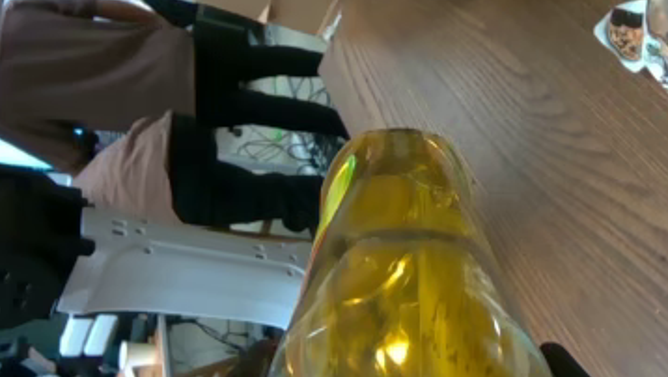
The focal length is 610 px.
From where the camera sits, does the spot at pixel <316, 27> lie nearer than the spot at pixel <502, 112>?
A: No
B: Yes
A
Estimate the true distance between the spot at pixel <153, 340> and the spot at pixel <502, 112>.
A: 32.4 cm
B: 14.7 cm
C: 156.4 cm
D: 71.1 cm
C
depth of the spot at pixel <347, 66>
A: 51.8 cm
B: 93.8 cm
B
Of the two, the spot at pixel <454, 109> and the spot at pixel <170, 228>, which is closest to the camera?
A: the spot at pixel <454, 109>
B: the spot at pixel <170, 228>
B
